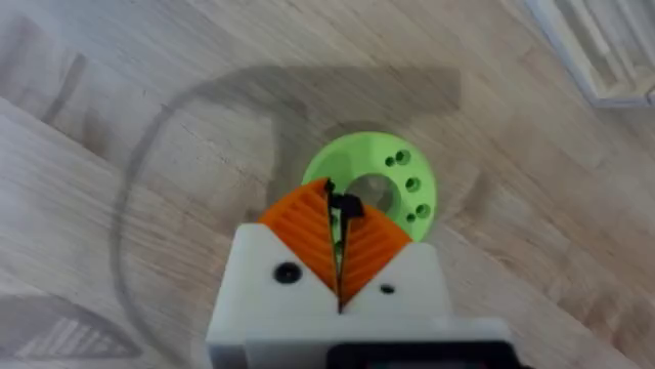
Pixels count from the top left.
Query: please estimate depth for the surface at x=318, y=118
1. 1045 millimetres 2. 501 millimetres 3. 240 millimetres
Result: 3. 240 millimetres
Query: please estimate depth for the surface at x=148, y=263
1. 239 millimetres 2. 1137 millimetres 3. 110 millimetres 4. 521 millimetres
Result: 1. 239 millimetres
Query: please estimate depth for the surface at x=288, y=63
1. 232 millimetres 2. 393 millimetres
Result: 1. 232 millimetres
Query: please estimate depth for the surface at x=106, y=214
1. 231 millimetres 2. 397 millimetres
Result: 1. 231 millimetres
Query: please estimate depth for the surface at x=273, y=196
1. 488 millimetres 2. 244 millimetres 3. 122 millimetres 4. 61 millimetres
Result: 2. 244 millimetres
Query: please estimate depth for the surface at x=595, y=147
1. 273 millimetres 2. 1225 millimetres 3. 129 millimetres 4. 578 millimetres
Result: 1. 273 millimetres
